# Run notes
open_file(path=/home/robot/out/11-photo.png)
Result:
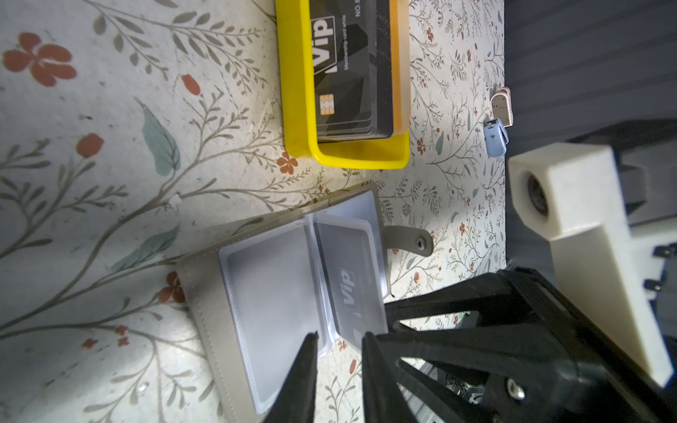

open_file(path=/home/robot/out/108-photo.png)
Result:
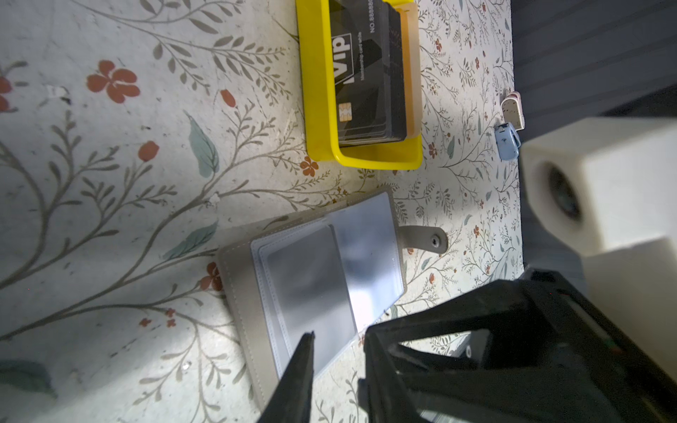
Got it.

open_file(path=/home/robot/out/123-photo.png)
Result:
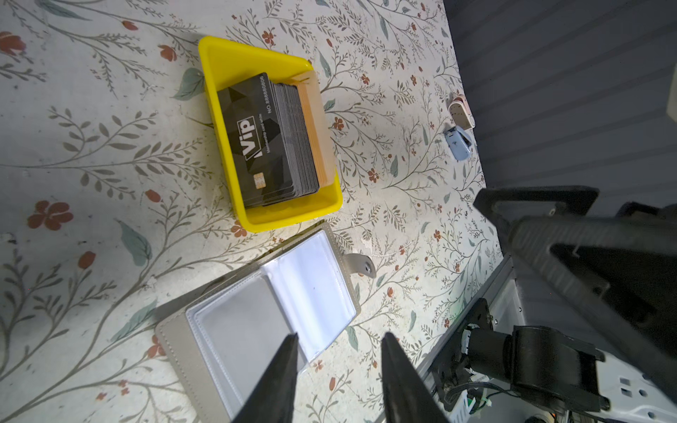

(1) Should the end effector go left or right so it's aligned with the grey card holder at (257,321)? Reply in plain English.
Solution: To bring the tool in line with the grey card holder at (257,321), nudge it left.
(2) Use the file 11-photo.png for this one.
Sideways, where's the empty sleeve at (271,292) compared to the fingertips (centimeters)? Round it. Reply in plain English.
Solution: In the left-right direction, the empty sleeve at (271,292) is displaced from the claw by 4 centimeters to the left.
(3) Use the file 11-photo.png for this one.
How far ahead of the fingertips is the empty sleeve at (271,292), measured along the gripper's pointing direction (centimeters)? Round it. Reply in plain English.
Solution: The fingertips would draw level with the empty sleeve at (271,292) after a forward move of 4 centimeters.
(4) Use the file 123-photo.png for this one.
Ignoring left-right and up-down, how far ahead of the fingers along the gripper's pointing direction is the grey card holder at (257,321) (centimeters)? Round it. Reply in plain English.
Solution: The axial distance from the jaws to the grey card holder at (257,321) is 7 centimeters.
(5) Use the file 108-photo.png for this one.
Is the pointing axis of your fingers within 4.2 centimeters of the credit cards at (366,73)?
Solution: no
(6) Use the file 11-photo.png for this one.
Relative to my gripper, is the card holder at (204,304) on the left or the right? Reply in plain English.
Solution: The lateral correction needed for the card holder at (204,304) is to the left.
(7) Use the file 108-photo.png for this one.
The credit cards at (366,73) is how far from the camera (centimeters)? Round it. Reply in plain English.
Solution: Measured from the camera, the credit cards at (366,73) are 16 centimeters away.
